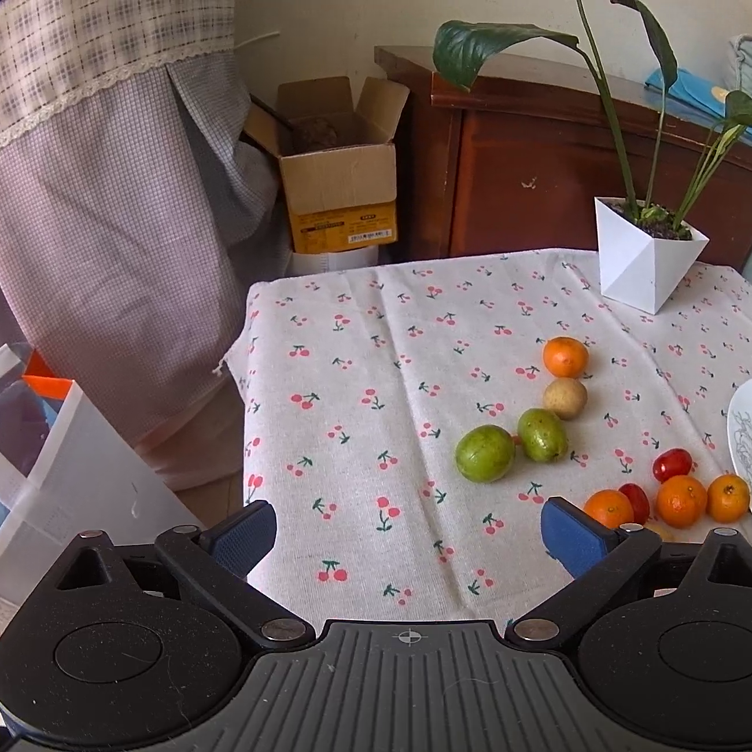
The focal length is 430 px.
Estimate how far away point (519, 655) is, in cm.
5.4
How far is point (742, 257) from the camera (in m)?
0.446
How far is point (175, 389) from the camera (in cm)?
44.6
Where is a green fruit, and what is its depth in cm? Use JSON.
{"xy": [485, 453], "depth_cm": 22.0}
